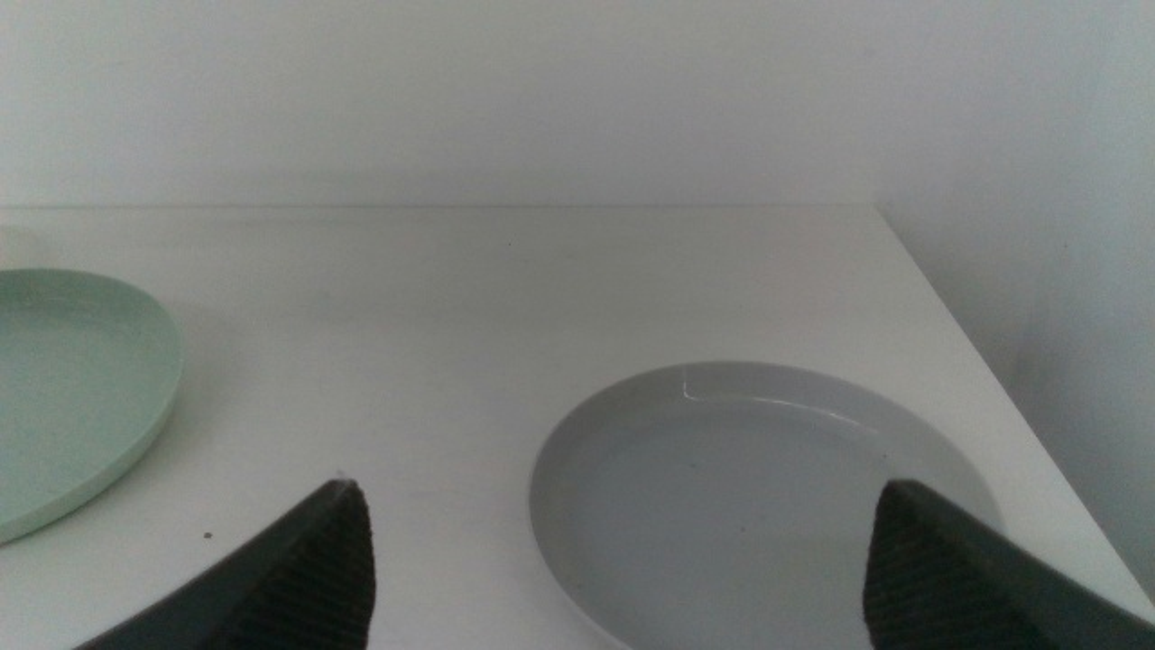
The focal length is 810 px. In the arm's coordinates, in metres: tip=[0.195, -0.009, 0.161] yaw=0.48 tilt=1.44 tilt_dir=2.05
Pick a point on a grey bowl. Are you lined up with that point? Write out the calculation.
Grey bowl: pixel (776, 497)
Spot straight below the gripper: below the image
Offset right in the image ~ 0.077 m
Offset up in the image ~ 0.187 m
Image right, in the arm's axes = (cos(yaw), sin(yaw)) = (cos(0.48), sin(0.48)) = (0.887, 0.462)
Image up, in the arm's axes = (-sin(yaw), cos(yaw)) = (-0.462, 0.887)
Move = offset right * image right + offset up * image up = 0.077 * (0.887, 0.462) + 0.187 * (-0.462, 0.887) = (-0.018, 0.201) m
Target = tip + move = (0.195, -0.009) + (-0.018, 0.201) = (0.177, 0.192) m
Distance to move = sqrt((-0.018)**2 + 0.201**2) = 0.202 m
Lined up (within 0.02 m)? 0.202 >= 0.02, so no
